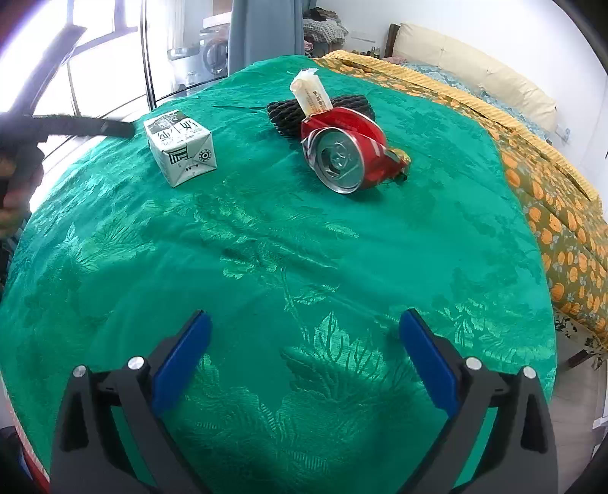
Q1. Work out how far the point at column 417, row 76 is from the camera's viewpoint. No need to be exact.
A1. 76 centimeters.

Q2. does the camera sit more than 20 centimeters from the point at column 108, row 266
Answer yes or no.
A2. No.

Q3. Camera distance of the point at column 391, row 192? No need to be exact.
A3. 20 centimeters.

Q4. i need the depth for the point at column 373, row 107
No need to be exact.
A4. 36 centimeters.

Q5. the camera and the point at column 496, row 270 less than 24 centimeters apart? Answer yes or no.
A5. Yes.

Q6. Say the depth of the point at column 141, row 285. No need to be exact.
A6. 12 centimeters.

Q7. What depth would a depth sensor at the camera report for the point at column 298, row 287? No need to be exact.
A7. 13 centimeters.

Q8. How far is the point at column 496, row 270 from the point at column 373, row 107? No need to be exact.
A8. 36 centimeters.

